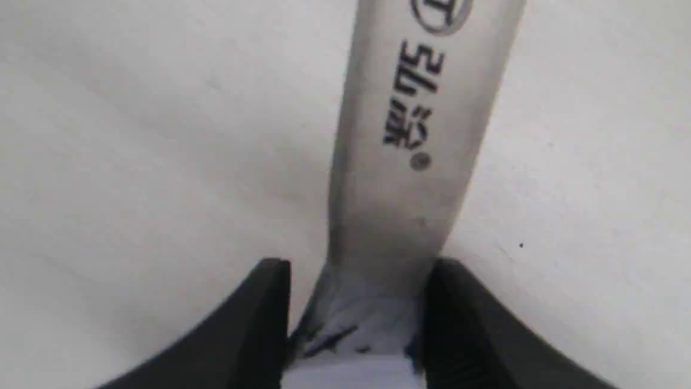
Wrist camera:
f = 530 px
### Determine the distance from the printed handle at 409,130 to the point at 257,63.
~103 millimeters

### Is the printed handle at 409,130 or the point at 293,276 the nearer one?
the printed handle at 409,130

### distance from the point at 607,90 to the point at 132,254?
~174 millimeters

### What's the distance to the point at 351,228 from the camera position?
~102 millimeters

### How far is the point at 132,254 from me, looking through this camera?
~191 millimeters

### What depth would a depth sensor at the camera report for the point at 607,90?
~181 millimeters

